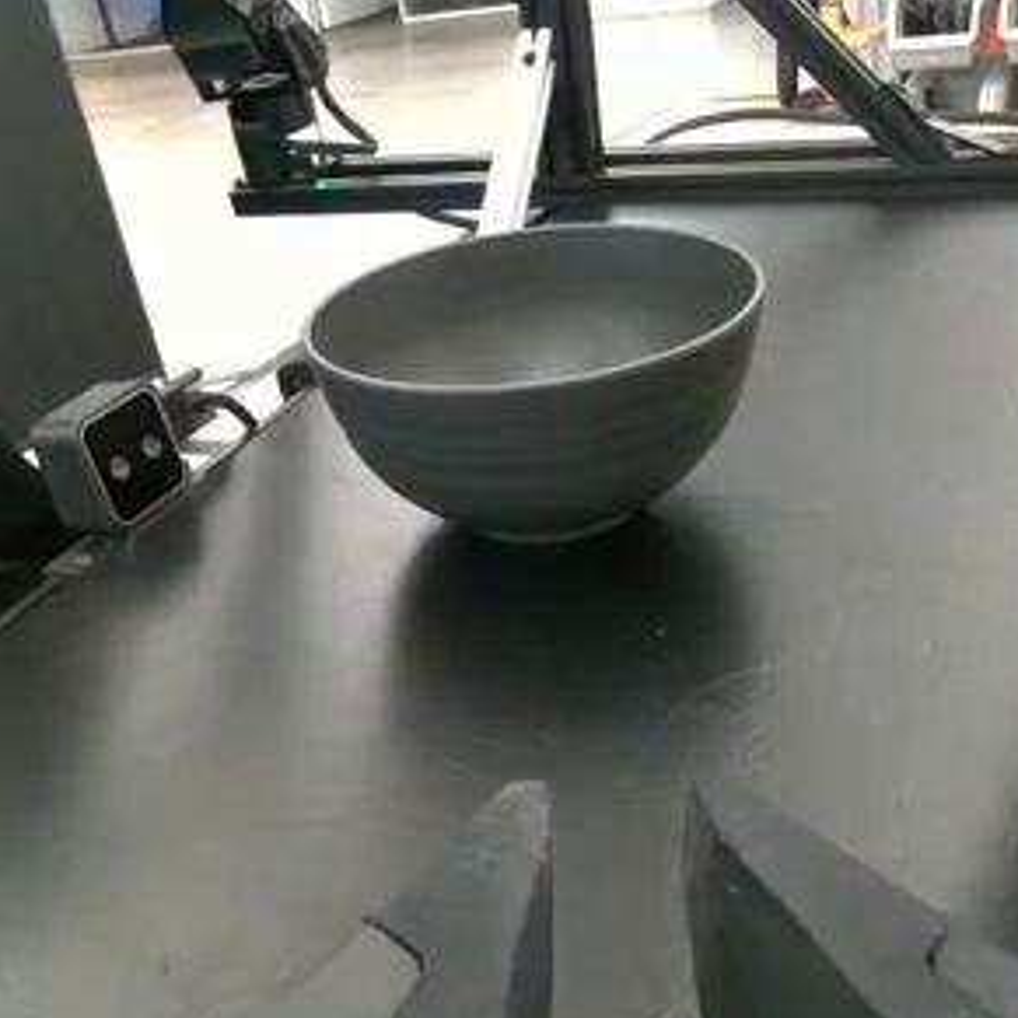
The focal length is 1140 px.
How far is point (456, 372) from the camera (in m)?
0.425
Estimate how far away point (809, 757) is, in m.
0.286
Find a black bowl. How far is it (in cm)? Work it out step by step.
Pixel: (505, 449)
Opposite edges: (336, 414), (748, 356)
Size in the image = sqrt((748 - 336)^2 + (414 - 356)^2) = 416 px
Actual size: about 12.4 cm
Distance from the camera = focal length * actual size / size in the image = 1140 * 12.4 / 416 = 34.0 cm
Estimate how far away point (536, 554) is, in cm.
38.6
